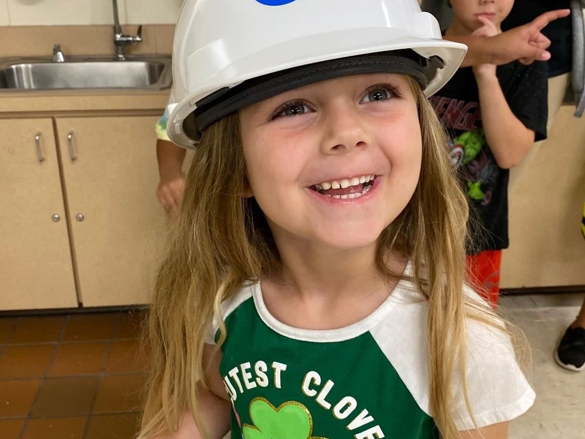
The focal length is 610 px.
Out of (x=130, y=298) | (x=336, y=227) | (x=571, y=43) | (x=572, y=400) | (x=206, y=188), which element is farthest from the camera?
(x=130, y=298)

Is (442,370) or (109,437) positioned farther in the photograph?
(109,437)

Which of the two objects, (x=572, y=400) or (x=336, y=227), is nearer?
(x=336, y=227)

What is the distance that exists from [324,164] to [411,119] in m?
0.12

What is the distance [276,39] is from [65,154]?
1571 millimetres

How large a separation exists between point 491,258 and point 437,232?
2.96ft

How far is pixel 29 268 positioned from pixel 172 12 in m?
1.10

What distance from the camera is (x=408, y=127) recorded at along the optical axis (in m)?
0.67

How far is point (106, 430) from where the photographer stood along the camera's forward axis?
1.80 metres

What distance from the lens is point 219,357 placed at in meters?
0.89

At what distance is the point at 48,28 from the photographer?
2340 millimetres

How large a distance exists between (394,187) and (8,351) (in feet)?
6.21

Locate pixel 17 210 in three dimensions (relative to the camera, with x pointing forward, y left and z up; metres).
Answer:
(2.06, 0.93, 0.03)

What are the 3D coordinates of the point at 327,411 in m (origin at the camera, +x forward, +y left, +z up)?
(0.75, -0.04, -0.23)

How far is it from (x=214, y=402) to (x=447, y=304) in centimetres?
41

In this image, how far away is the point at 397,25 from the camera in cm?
63

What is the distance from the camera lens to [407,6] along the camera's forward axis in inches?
25.6

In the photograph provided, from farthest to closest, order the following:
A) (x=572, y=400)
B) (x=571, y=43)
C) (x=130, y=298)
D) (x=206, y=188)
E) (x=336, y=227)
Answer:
(x=130, y=298)
(x=572, y=400)
(x=571, y=43)
(x=206, y=188)
(x=336, y=227)

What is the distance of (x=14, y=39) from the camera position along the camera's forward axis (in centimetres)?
235

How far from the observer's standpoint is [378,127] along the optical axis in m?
0.66

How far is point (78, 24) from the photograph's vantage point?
2.35 m

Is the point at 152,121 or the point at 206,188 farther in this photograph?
the point at 152,121

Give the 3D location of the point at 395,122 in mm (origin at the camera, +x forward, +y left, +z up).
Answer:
(666, -112, 106)
